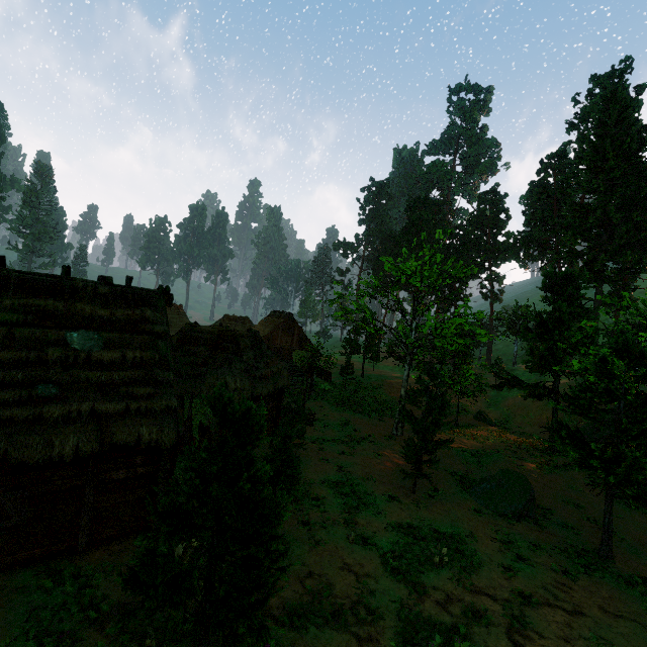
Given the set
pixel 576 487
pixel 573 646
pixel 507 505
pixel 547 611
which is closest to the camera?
pixel 573 646

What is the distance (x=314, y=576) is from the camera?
10031mm

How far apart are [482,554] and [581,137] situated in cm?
5597

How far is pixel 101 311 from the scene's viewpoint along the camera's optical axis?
11.5m

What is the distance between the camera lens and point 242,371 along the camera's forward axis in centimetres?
1702

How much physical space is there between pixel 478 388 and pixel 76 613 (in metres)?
26.4

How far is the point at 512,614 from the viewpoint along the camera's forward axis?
371 inches

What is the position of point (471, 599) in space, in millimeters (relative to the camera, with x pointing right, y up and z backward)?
(4503, -8407, -9836)

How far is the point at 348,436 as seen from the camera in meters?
23.0

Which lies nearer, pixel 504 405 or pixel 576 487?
pixel 576 487

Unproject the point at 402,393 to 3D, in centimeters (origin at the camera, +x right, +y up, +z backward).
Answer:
(580, -513, -2362)

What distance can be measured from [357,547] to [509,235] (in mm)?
46809

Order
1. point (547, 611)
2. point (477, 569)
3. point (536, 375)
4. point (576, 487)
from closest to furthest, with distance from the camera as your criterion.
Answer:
1. point (547, 611)
2. point (477, 569)
3. point (576, 487)
4. point (536, 375)

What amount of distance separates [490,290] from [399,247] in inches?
672

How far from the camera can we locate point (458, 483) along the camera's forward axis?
17.4 meters

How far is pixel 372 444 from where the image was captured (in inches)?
862

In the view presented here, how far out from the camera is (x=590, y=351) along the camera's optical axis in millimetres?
15422

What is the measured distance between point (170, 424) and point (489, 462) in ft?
60.7

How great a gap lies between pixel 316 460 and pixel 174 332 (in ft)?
131

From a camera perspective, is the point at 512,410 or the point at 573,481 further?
the point at 512,410

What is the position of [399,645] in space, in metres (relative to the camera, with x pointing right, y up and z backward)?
(1.92, -8.12, -8.16)

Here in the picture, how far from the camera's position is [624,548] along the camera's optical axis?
523 inches
